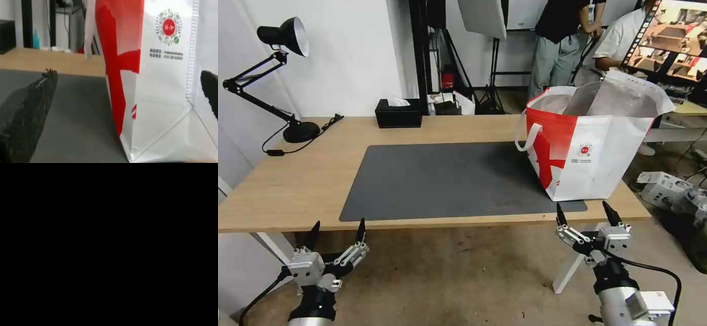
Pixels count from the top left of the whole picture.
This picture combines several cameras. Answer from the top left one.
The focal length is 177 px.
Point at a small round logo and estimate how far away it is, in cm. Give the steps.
Location: (168, 27)
Opposite edges: (156, 27), (181, 27)
Span in pixels = 181 - 156 = 25 px
True span ≈ 4.4 cm
Distance from the camera = focal length * true span / span in pixels = 177 * 4.4 / 25 = 31.2 cm
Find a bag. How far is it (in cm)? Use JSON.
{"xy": [175, 54], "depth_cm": 30.3}
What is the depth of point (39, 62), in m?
0.718
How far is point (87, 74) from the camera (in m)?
0.656
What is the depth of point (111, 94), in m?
0.369
